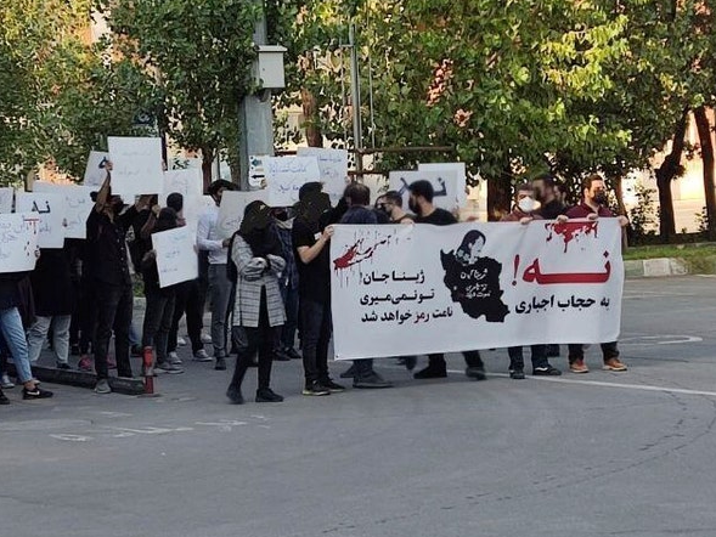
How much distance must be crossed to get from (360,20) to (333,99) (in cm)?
183

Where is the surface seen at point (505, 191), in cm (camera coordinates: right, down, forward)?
(311, -163, 3677)

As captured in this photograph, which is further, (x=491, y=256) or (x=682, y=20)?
(x=682, y=20)

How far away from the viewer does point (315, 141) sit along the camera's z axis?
35.0 metres

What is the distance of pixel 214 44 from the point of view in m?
29.6

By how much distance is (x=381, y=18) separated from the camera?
3375cm

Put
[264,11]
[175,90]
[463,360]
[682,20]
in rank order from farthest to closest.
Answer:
[682,20] > [175,90] > [264,11] > [463,360]

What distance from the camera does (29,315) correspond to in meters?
17.0

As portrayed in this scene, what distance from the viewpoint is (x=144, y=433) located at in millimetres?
13631

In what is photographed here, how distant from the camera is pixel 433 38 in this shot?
32.6 metres

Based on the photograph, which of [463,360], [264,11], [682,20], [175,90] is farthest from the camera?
[682,20]

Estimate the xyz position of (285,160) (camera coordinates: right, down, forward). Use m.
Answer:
(-0.85, -1.25, 20.29)

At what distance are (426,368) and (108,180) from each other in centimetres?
367

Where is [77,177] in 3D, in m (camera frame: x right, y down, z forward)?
(-6.64, -2.14, 41.11)

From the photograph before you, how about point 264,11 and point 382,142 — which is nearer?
point 264,11

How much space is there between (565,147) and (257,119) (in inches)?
468

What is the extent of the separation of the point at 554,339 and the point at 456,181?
941cm

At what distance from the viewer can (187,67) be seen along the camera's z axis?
30.3 metres

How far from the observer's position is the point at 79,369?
18.3m

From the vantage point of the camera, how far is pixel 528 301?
17043 millimetres

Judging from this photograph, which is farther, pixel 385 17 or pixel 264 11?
pixel 385 17

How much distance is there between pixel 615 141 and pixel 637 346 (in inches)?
647

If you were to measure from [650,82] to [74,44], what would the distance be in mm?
15041
